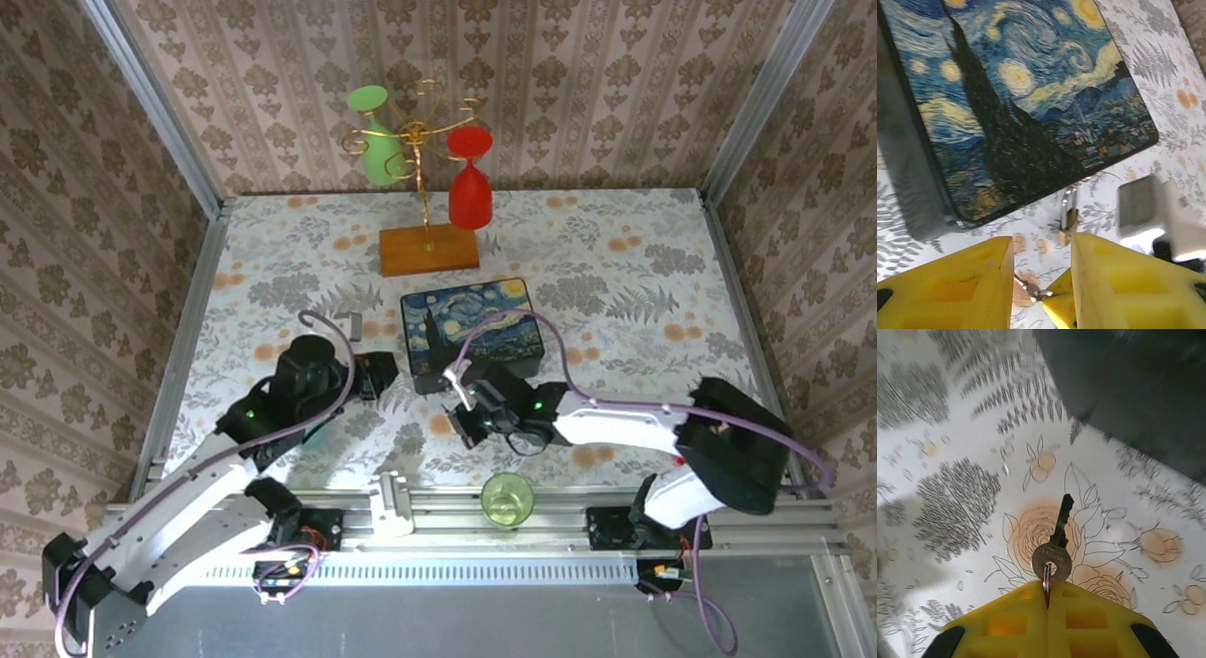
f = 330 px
* **the padlock near 1069,210 left/right from fingers (centimetres; positive means left):** -2.8
* **the padlock near 1069,210 along-axis offset from the jaw tips (centimetres):** 18.2
